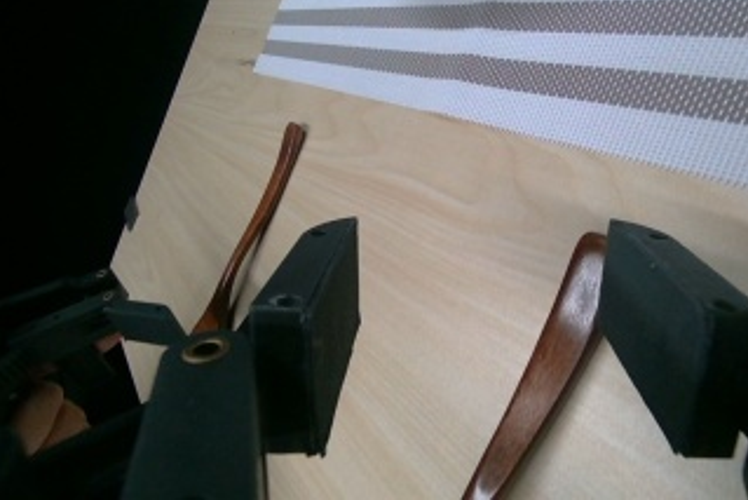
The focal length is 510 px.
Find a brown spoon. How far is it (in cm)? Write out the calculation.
Location: (570, 334)
Endpoints: (528, 364), (572, 384)
Size in pixels = sqrt((572 - 528)**2 + (384 - 364)**2) = 48 px
Actual size ~ 1.3 cm
Distance from the camera = focal length * actual size / size in pixels = 510 * 1.3 / 48 = 13.8 cm
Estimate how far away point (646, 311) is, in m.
0.08
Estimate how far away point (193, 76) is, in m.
0.49
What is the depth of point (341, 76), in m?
0.28
